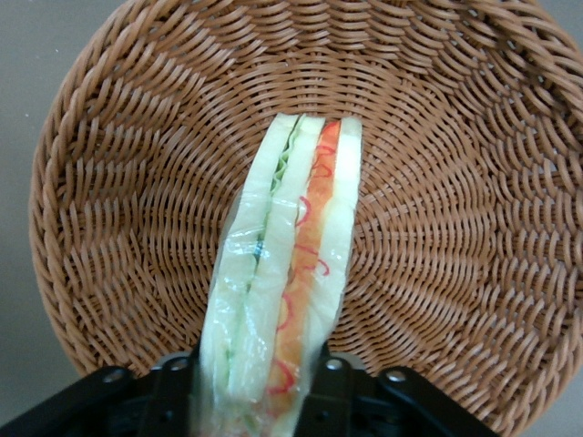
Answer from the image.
range to pixel <330, 381> (centimetres)	11
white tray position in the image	not visible
the sandwich at <283, 274>/pixel <399, 413> closer to camera	pixel <399, 413>
